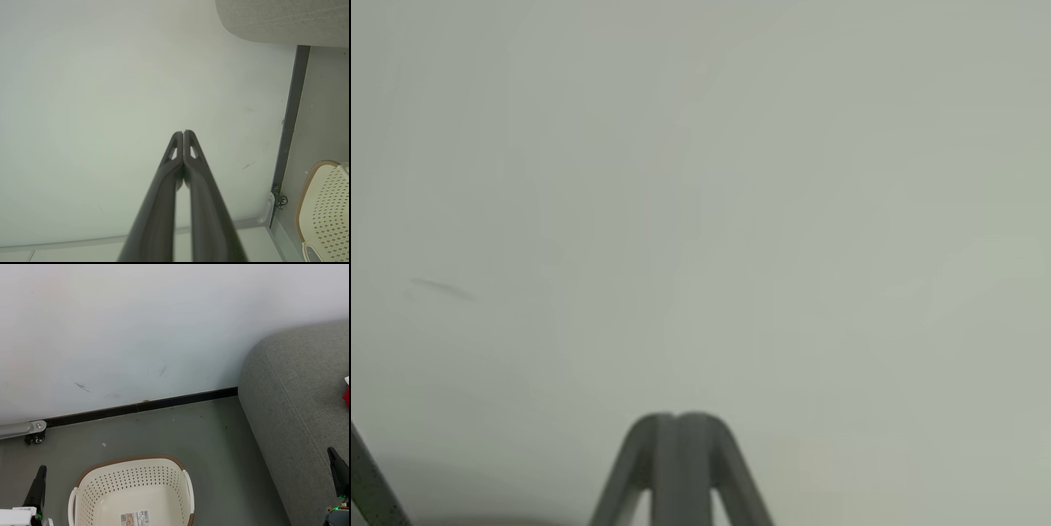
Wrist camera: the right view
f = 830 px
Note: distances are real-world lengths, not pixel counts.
The distance of the point at x=946, y=179 from the point at x=1016, y=72 is about 6.7 cm.
From the lens, the point at x=1029, y=60 is about 42.8 cm away.
Relative to the camera, the point at x=1016, y=72 sits at a depth of 43.3 cm.
From the point at x=379, y=47 to the point at x=1029, y=60 it is 36.6 cm.
In camera coordinates, the point at x=379, y=47 has a depth of 49.4 cm.
Seen from the camera, the point at x=946, y=179 lies at a depth of 46.8 cm.
